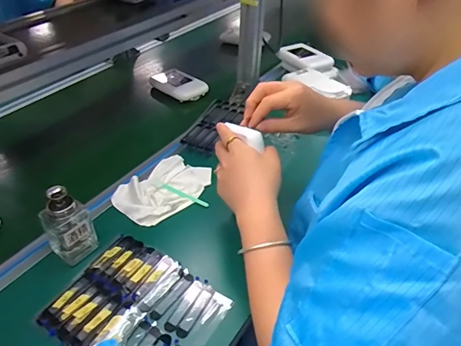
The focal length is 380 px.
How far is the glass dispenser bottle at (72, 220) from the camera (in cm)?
53.1
